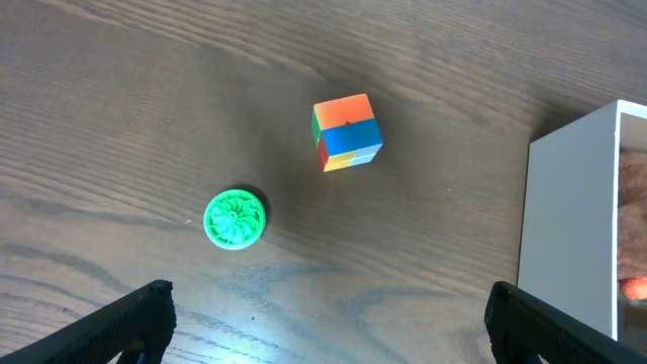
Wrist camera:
Q: Where is the green round toy left-right relative to the gripper fingers, and how far, in cm? Just the number. Count right as positive.
A: -8
Q: Distance the end effector must still advance to draw level with the multicoloured cube, in cm? Just the number.
A: 20
Q: How far should the end effector advance along its axis to be level with the green round toy, in cm? Just the number.
A: 17
Q: quick check: the multicoloured cube left or right of the tool tip
A: right
